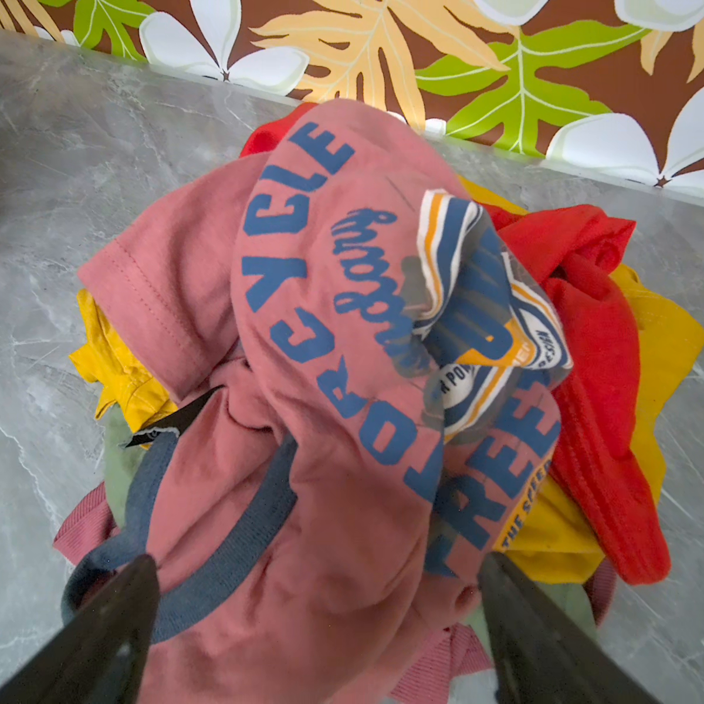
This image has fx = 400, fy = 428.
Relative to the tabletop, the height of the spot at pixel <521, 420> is 11.7 cm.
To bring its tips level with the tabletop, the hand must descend 16.9 cm.
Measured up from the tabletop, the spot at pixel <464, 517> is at 11.0 cm.
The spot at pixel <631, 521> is 8.5 cm above the tabletop.
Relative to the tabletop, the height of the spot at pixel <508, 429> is 11.5 cm.
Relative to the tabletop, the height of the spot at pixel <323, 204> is 17.0 cm.
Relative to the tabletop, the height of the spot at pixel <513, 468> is 11.6 cm.
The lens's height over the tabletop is 27.6 cm.
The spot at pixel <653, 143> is 2.0 cm above the tabletop.
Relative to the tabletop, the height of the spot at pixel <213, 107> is 0.0 cm.
